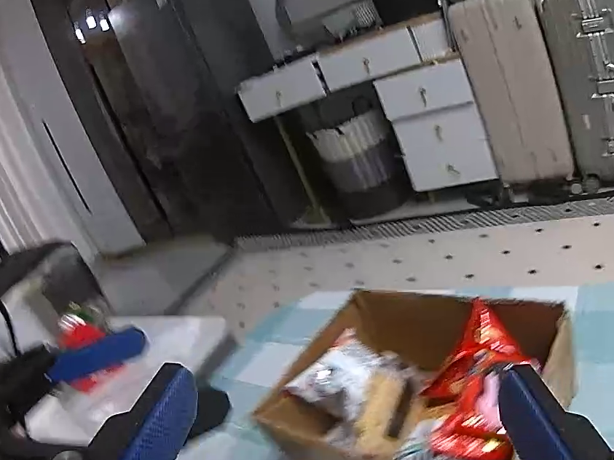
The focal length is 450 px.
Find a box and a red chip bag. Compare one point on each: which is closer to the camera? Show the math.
Box: at (414, 327), depth: about 39.8 cm
Red chip bag: at (486, 336), depth: about 31.7 cm
Depths: 31.7 < 39.8
Answer: red chip bag
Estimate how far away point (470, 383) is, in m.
0.287
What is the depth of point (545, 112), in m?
1.566
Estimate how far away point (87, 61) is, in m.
2.343
